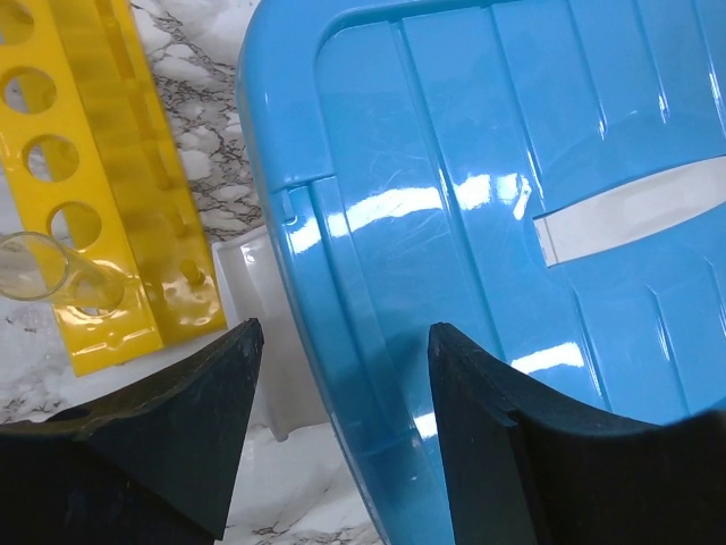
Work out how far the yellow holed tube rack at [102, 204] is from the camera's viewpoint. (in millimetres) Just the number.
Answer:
206
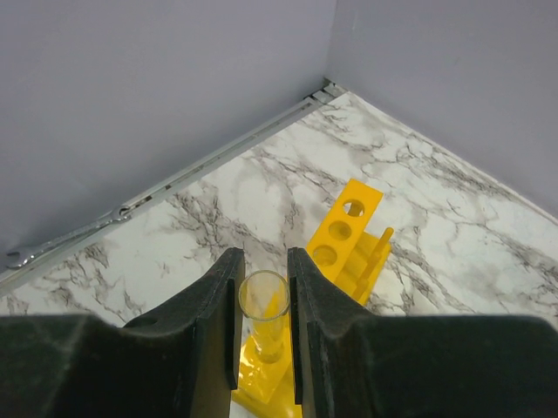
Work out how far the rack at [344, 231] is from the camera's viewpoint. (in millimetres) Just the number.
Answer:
332
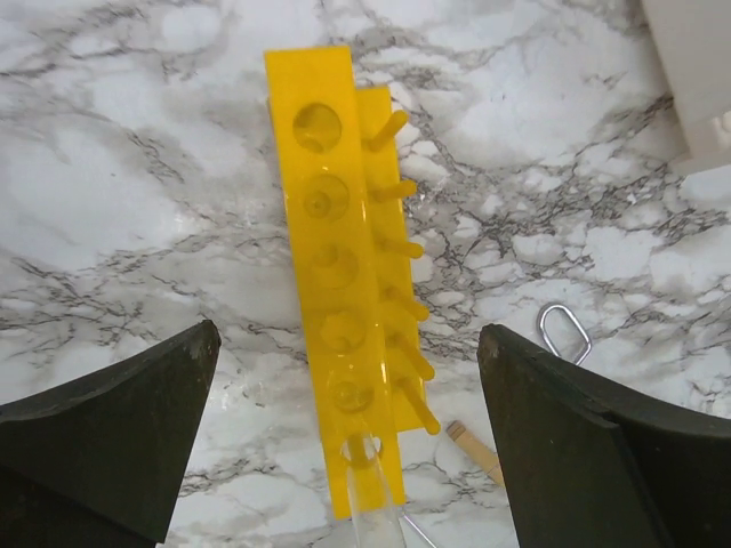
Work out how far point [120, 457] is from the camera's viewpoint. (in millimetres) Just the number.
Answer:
92
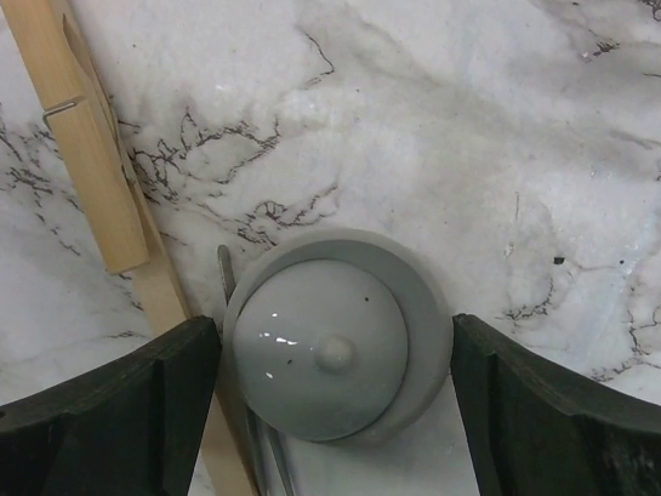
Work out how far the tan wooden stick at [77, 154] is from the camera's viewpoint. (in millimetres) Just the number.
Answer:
138
